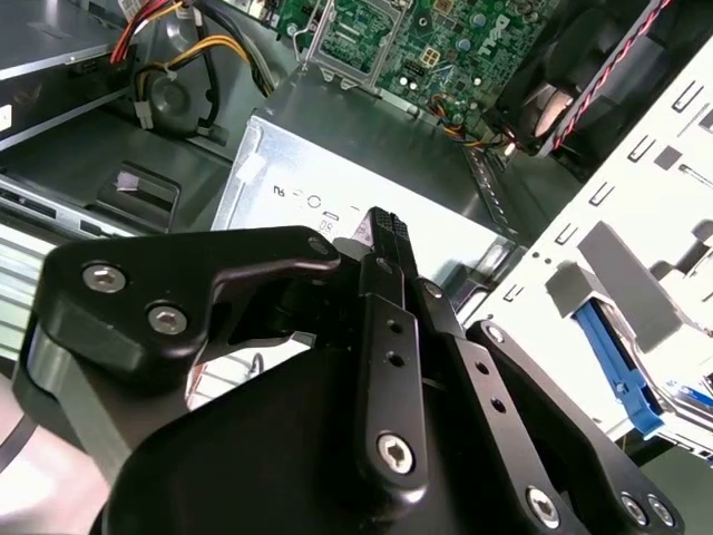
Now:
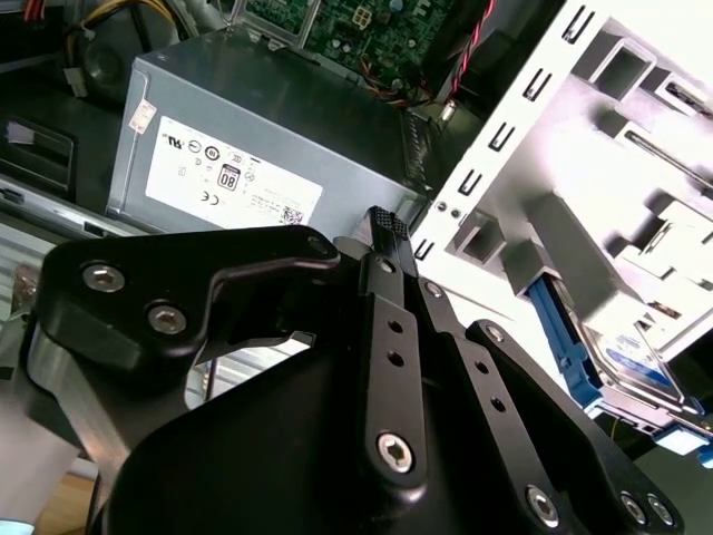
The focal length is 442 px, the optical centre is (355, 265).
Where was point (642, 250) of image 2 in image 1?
[686, 274]
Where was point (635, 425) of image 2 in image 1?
[691, 450]
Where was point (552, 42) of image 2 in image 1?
[660, 111]
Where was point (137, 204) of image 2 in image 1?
hidden
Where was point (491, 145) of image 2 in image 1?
[591, 201]
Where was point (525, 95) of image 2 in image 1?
[629, 157]
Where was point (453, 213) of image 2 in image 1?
[547, 260]
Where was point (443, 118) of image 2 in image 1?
[506, 154]
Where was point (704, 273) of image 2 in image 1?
out of view
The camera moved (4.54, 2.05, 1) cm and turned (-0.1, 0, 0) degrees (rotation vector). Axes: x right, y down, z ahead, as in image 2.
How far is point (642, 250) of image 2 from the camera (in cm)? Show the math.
In image 1: (686, 274)
Lens distortion: small
Corrected for the turn = (686, 274) rotated by (0.1, 0, 0) degrees = (686, 273)
Disparity in x = 686 − 642 = 44 px
Pixels from centre = 686 − 355 = 331 px
Depth = (focal length × move right − pixels from centre × move ahead) ÷ disparity = (442 × 4.54 − 331 × 1) ÷ 44 = (2006.68 − 331) ÷ 44 = 1675.68 ÷ 44 = 38.1 cm
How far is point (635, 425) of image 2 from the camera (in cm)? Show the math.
In image 1: (691, 450)
Lens distortion: small
Corrected for the turn = (691, 450) rotated by (0.1, 0, 0) degrees = (691, 449)
Disparity in x = 691 − 635 = 56 px
Pixels from centre = 691 − 355 = 336 px
Depth = (focal length × move right − pixels from centre × move ahead) ÷ disparity = (442 × 4.54 − 336 × 1) ÷ 56 = (2006.68 − 336) ÷ 56 = 1670.68 ÷ 56 = 29.8 cm
